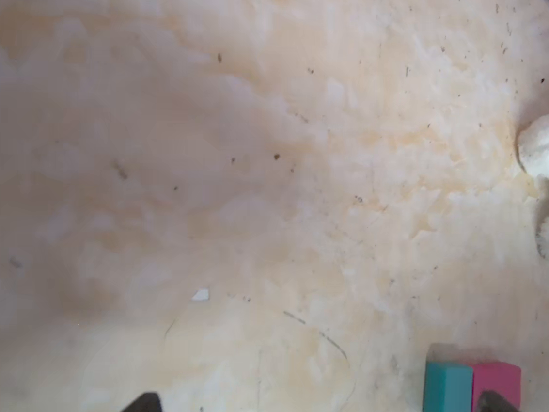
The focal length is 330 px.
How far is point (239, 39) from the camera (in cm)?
15.7
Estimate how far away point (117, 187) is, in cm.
12.6
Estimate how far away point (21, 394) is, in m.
0.108
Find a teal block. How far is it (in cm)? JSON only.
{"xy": [445, 404], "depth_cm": 19.7}
